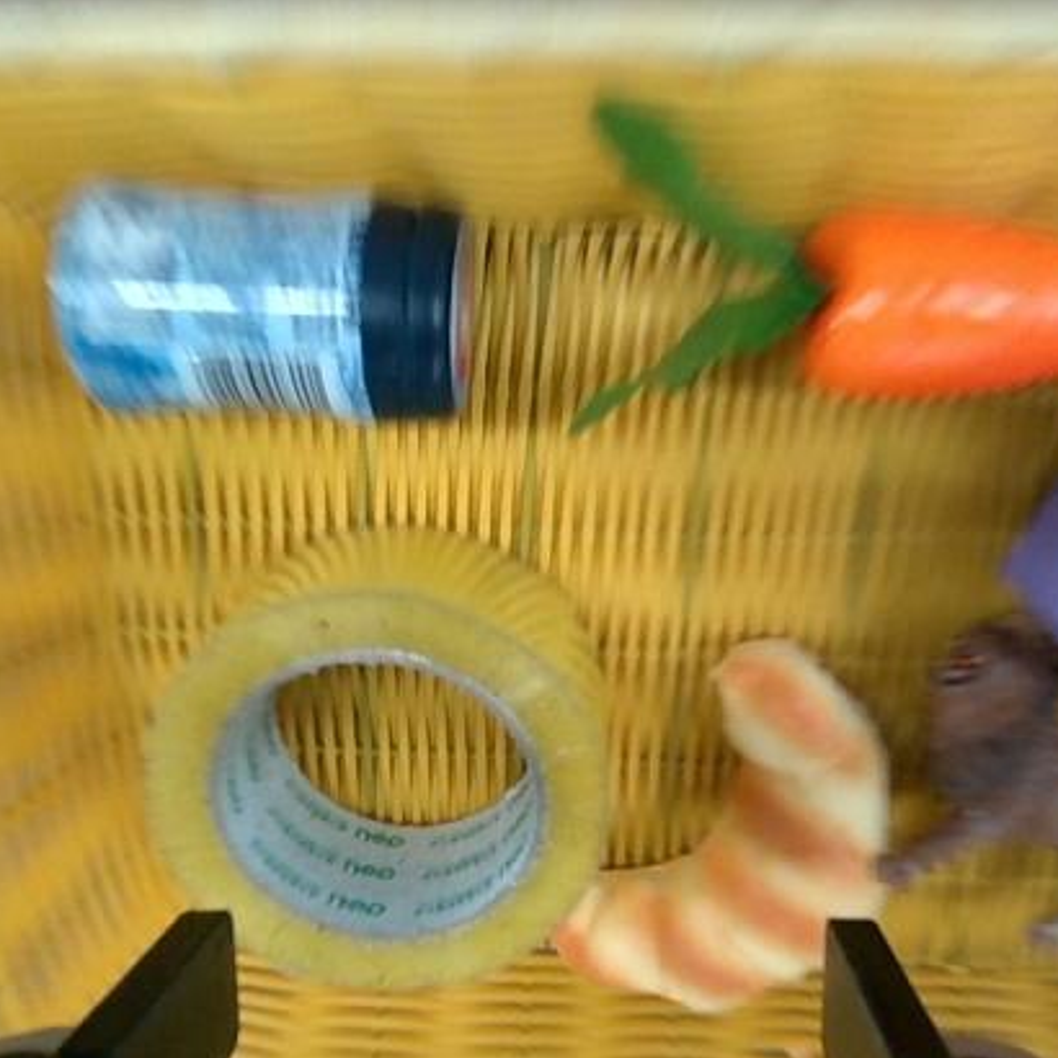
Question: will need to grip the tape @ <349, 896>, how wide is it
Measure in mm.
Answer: 108mm.

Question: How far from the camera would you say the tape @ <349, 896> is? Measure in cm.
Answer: 26cm.

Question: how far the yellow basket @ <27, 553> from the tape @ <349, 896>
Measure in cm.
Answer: 12cm.

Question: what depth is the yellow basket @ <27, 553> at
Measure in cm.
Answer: 26cm.

